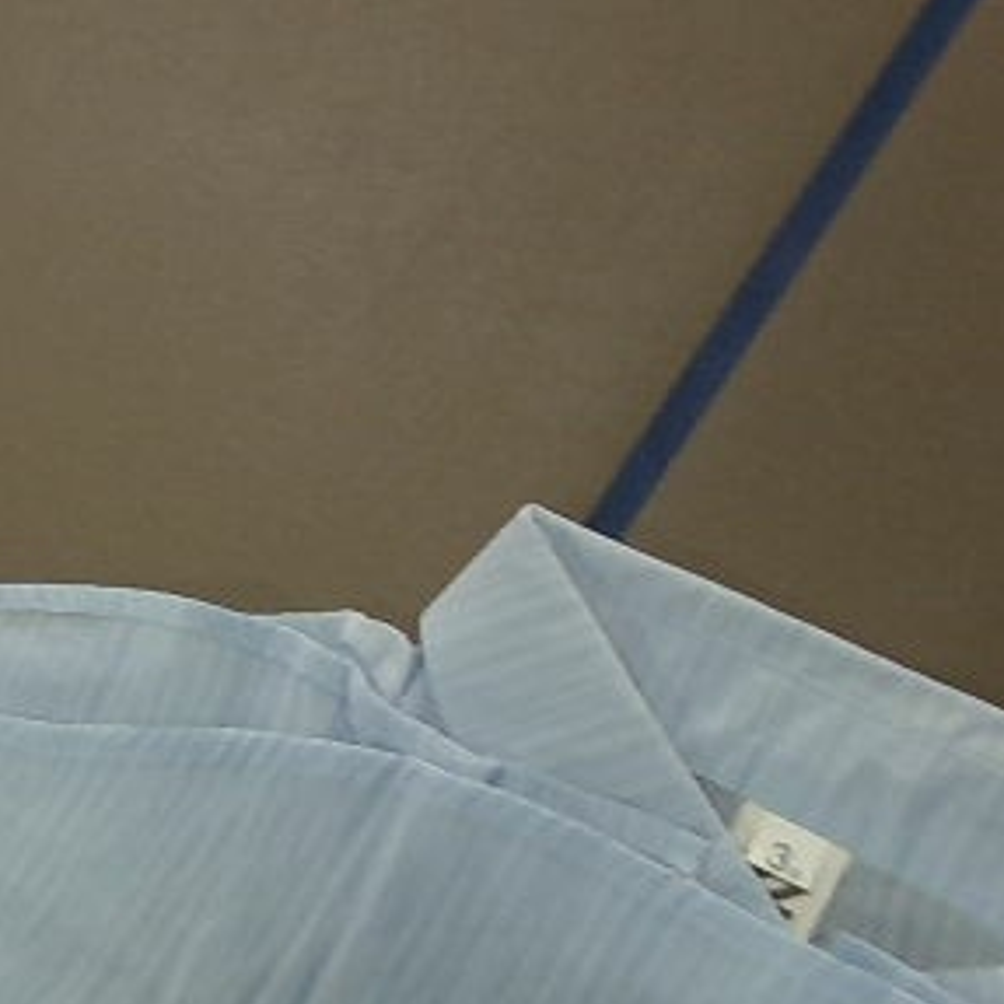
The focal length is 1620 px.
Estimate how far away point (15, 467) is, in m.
0.431
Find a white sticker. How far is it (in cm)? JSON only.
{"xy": [788, 855], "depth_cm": 34.8}
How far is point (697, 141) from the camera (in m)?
0.379
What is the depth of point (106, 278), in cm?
43.0
